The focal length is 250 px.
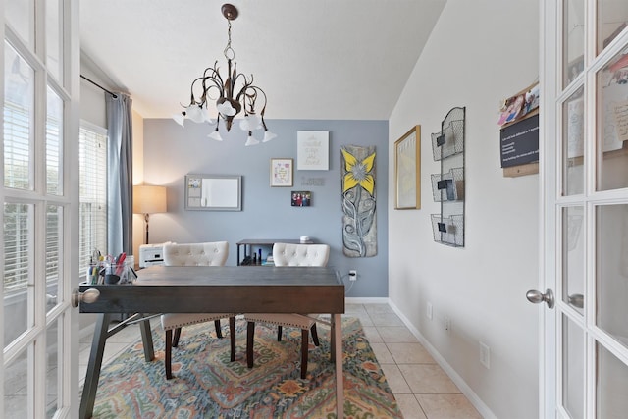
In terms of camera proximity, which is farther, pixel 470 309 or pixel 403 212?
pixel 403 212

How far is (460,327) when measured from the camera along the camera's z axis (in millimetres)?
1696

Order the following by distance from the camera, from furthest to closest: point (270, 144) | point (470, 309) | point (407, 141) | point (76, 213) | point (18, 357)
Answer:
point (270, 144)
point (407, 141)
point (470, 309)
point (76, 213)
point (18, 357)

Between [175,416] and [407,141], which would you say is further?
[407,141]

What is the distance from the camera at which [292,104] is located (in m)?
3.09

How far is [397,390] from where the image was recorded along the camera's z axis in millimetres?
1702

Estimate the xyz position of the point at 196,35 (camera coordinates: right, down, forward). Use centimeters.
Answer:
(-103, -152, 219)

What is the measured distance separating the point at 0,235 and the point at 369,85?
2.96 meters

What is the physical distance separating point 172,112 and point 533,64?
11.7 ft

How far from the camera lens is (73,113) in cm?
81

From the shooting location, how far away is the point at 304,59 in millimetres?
2445

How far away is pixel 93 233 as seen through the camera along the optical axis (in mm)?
2656

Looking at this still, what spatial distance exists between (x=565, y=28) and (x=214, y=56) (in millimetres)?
2532

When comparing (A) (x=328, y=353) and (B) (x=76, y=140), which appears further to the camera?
(A) (x=328, y=353)

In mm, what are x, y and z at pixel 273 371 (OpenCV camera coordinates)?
(-305, 1211, 1875)

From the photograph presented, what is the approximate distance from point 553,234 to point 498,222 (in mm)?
617

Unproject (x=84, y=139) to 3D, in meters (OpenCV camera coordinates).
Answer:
(-2.31, -0.70, 2.53)

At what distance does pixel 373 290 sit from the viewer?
3.38m

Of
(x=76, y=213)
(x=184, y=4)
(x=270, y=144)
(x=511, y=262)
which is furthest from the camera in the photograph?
(x=270, y=144)

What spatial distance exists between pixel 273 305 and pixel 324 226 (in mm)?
1984

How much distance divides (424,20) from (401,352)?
277 cm

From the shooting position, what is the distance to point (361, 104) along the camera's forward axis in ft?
10.1

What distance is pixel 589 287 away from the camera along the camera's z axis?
64 centimetres
